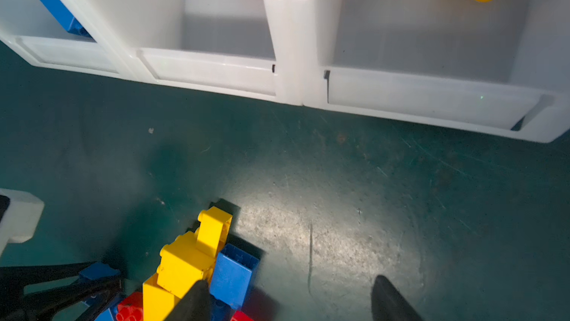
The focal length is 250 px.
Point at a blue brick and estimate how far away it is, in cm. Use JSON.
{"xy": [236, 266], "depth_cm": 20.0}
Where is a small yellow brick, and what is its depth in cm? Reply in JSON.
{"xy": [214, 219], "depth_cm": 20.1}
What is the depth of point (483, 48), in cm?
14.3
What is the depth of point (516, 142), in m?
0.15
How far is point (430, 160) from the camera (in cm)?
16.2
